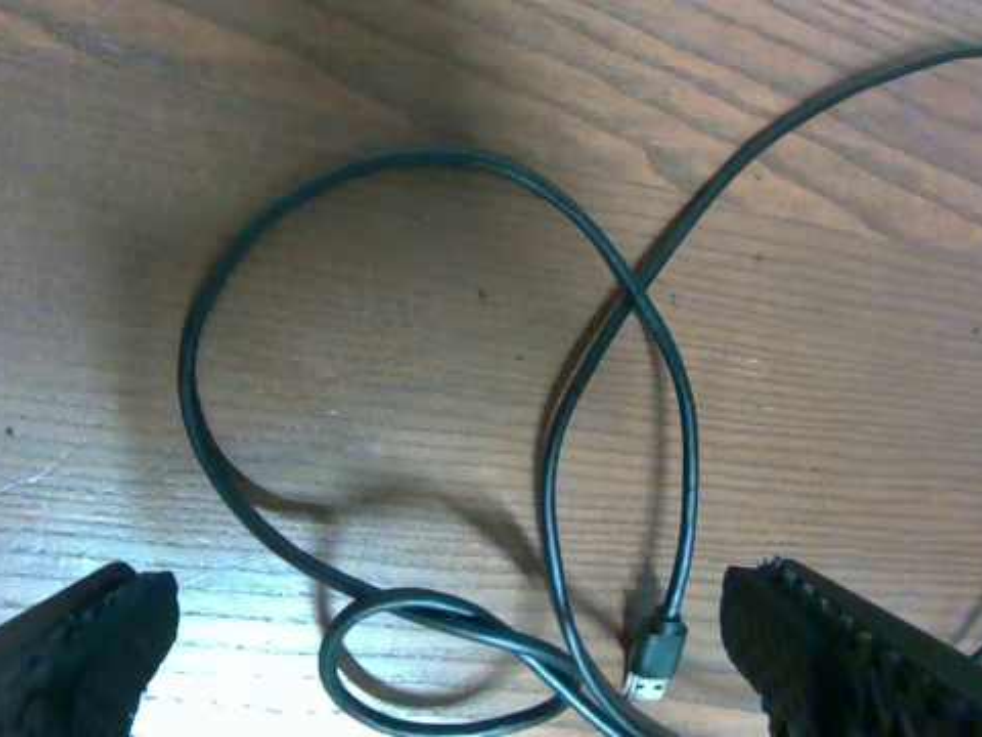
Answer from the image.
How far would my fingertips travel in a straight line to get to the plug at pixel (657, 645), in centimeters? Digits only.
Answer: 14.2
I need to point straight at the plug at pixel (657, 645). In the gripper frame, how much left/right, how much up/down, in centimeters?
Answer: 6.6 right, then 9.8 down
